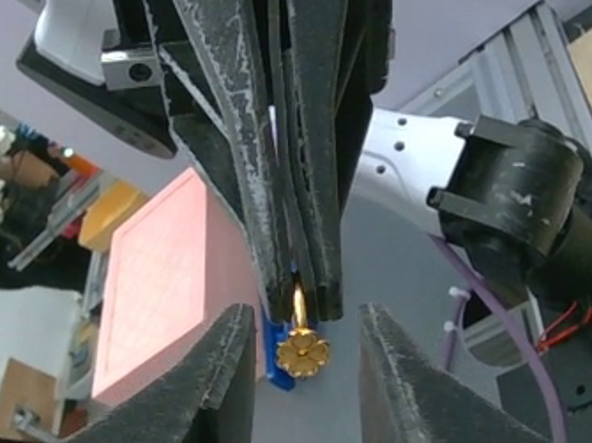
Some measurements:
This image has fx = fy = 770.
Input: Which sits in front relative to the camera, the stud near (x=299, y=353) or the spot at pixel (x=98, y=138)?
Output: stud near (x=299, y=353)
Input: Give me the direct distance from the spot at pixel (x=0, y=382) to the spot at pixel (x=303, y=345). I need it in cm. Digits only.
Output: 300.1
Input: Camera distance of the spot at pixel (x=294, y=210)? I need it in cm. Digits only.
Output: 14.8
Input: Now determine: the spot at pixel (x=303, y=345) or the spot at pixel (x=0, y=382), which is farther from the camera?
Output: spot at pixel (x=0, y=382)
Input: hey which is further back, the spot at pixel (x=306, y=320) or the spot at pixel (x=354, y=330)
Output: spot at pixel (x=354, y=330)
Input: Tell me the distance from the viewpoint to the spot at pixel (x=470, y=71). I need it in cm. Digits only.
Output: 75.3
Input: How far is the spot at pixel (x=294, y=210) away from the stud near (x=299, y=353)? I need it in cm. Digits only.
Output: 2.7
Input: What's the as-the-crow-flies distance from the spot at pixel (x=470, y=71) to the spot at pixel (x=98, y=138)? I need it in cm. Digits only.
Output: 48.1
